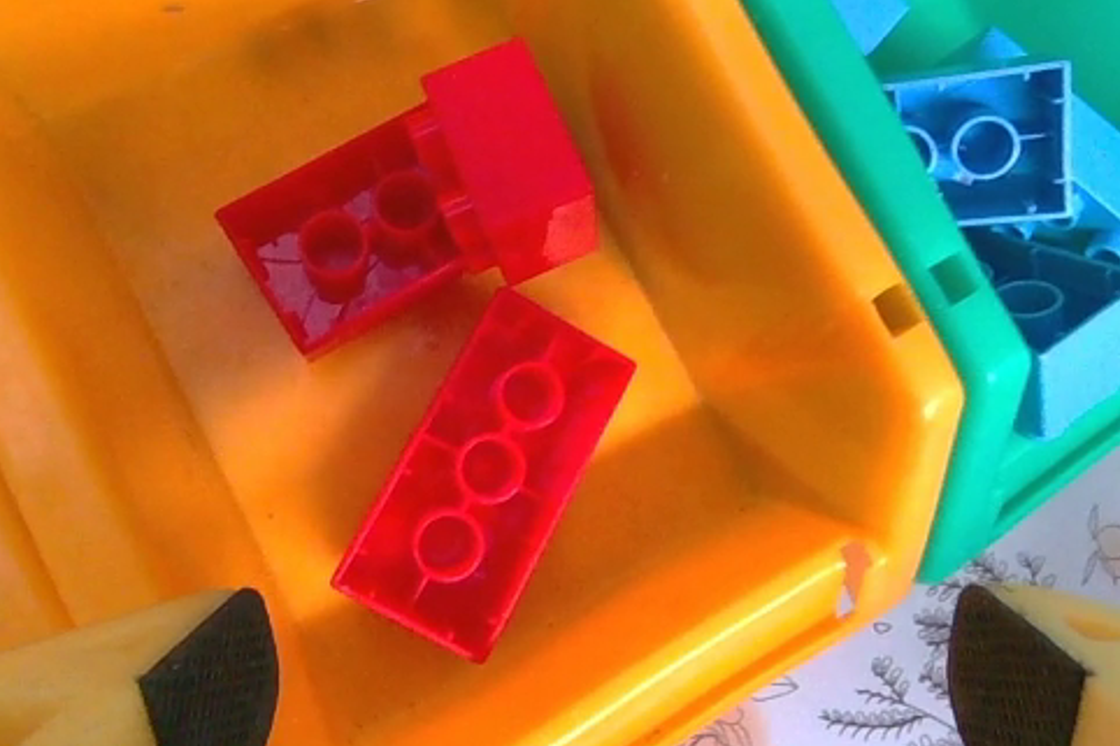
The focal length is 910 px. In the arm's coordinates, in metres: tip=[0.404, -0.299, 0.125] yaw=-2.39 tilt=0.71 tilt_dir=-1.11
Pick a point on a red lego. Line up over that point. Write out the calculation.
Red lego: at (442, 554)
Where the gripper would land: (504, 576)
Gap right in the picture ≈ -0.011 m
Gap up in the picture ≈ 0.004 m
Picture right, in the arm's axes = (cos(yaw), sin(yaw)) = (cos(-2.39), sin(-2.39)) = (-0.731, -0.683)
Picture up, in the arm's axes = (-sin(yaw), cos(yaw)) = (0.683, -0.731)
Move = gap right * picture right + gap up * picture up = -0.011 * (-0.731, -0.683) + 0.004 * (0.683, -0.731) = (0.011, 0.005) m
Target = tip + move = (0.404, -0.299) + (0.011, 0.005) = (0.415, -0.294) m
Length of the move = sqrt(0.011^2 + 0.005^2) = 0.012 m
Lined up before moving (within 0.02 m)? 0.012 < 0.02, so yes
